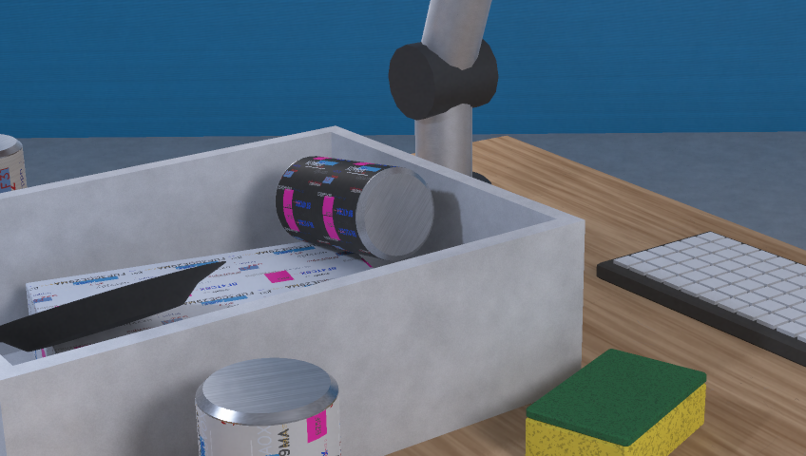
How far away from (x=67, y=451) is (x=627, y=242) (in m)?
0.625

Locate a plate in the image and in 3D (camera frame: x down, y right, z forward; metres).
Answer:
(104, 310), at (0.047, -0.172, 0.833)

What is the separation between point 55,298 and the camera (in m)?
0.997

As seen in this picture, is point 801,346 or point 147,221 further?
point 147,221

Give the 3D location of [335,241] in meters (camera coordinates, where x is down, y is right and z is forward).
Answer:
(0.010, -0.049, 1.035)

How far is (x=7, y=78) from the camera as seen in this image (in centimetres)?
426.7

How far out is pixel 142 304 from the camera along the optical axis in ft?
2.777

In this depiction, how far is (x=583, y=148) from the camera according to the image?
412.0cm

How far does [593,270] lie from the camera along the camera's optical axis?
1.194 metres

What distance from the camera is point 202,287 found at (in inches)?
39.84

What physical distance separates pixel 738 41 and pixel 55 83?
1.998 m

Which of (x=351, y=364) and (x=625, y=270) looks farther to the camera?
(x=625, y=270)

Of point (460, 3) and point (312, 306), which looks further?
point (460, 3)

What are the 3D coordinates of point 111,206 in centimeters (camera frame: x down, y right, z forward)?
(-1.6, -21.5, 106.5)

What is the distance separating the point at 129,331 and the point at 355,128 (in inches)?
132.47

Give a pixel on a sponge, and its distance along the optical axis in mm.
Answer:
(618,409), 873 mm

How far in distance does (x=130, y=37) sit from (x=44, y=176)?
1.715ft

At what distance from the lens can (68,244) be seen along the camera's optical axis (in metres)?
1.053

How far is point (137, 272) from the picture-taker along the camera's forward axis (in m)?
1.042
